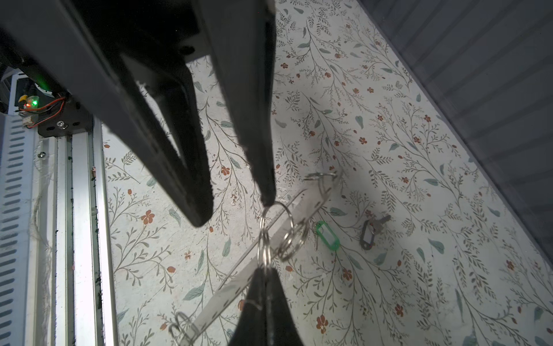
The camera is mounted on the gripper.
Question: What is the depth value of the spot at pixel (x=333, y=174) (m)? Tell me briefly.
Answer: The depth of the spot at pixel (x=333, y=174) is 0.366m.

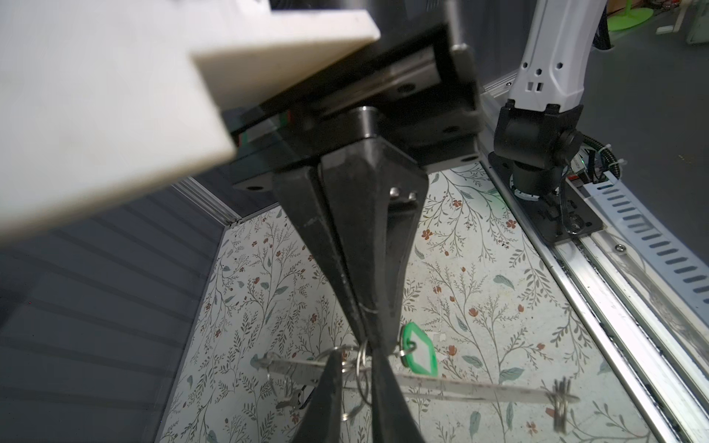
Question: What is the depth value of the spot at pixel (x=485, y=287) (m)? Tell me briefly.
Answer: The depth of the spot at pixel (x=485, y=287) is 0.356m.

